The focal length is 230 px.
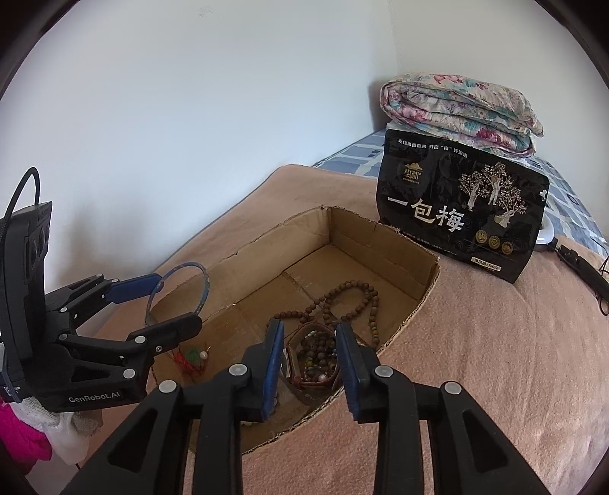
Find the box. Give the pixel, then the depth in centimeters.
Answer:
(426, 266), 21.2 centimeters

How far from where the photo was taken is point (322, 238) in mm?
314

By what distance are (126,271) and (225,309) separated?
0.223 meters

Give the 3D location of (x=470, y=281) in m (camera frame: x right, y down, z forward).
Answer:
(0.210, 0.021, 0.246)

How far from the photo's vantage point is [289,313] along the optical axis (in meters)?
0.246

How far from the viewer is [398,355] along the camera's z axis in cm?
20.0

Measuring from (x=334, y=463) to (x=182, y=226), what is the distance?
426 millimetres

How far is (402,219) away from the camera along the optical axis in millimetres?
304

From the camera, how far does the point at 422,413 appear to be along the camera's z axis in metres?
0.062

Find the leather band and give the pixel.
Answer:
(312,356)

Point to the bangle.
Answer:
(205, 289)

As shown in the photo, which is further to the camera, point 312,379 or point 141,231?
point 141,231

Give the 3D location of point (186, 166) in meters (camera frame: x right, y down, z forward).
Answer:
(-0.213, -0.173, 0.352)

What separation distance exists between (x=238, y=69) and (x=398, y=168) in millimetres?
376

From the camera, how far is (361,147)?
0.733 m

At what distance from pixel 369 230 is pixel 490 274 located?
18.7 cm

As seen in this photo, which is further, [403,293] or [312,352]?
[403,293]

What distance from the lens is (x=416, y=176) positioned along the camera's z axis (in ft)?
0.882

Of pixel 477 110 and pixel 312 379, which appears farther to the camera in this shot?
pixel 477 110

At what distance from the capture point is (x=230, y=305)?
10.50 inches
